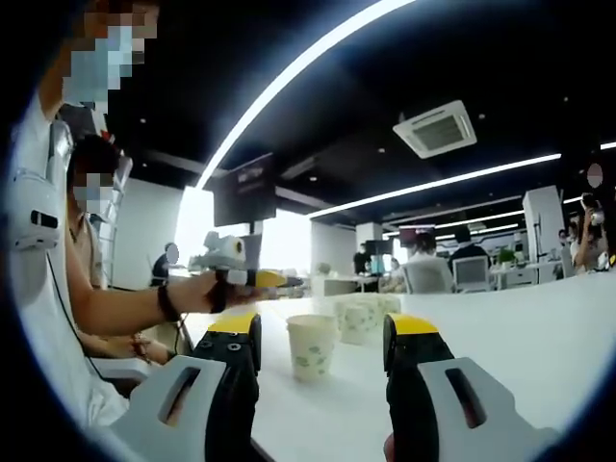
What's the extra depth of the surface at [340, 221] beyond the surface at [263, 146]?
Answer: 11.2 ft.
Which sits further from the lens, the surface at [308, 222] or the stacked cups @ [358, 320]?
Answer: The surface at [308, 222].
Which sits in front relative to the camera, the surface at [381, 185] or the surface at [262, 141]?
Answer: The surface at [262, 141].
Checking: how far is the surface at [304, 210] from my camera right now?
Answer: 20.8 ft.
Less than 20 ft between the lens and the surface at [316, 160]?
Answer: Yes.
